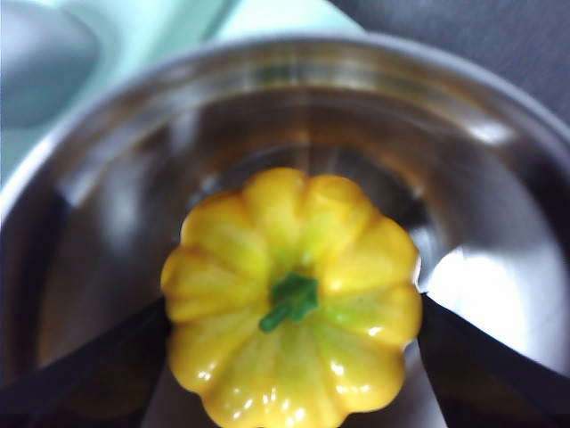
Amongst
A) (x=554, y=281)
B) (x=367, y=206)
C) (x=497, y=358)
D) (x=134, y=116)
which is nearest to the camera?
(x=497, y=358)

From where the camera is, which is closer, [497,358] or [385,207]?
[497,358]

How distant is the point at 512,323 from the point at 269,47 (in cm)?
13.7

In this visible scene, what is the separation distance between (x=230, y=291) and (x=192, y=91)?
0.069m

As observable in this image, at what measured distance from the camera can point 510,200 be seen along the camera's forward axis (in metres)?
0.156

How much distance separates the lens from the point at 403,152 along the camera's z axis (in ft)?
0.538

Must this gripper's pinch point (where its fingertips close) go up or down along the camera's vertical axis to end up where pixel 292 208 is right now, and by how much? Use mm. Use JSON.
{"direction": "up", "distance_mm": 31}

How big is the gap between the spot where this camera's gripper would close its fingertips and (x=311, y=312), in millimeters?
28

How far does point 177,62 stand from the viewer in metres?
0.124

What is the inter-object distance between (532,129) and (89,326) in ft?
0.563

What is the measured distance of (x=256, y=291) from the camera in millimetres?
98

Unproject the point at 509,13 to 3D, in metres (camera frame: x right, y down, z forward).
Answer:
(0.112, -0.102, 0.207)

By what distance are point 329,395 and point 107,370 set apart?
1.92 inches

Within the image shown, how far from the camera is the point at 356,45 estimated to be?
128 millimetres

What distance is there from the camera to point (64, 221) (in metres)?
0.129

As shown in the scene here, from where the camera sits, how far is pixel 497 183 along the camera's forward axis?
15.6cm

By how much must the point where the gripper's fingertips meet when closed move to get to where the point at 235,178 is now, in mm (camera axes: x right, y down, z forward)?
(-24, -44, 42)

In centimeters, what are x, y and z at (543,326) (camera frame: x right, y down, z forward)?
(9.5, 4.3, 15.2)

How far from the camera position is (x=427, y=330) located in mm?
107

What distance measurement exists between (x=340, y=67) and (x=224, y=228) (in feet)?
0.227

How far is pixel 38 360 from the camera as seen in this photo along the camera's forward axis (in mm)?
114

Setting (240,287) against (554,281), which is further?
(554,281)

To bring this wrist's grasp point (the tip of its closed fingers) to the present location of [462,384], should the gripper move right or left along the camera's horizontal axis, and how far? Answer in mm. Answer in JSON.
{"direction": "right", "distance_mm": 38}

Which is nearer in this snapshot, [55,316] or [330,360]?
[330,360]

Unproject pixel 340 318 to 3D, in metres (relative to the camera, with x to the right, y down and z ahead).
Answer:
(0.012, 0.026, 0.097)

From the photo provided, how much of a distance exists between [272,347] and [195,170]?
0.084 metres

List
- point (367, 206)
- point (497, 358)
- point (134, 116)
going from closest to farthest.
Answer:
point (497, 358)
point (367, 206)
point (134, 116)
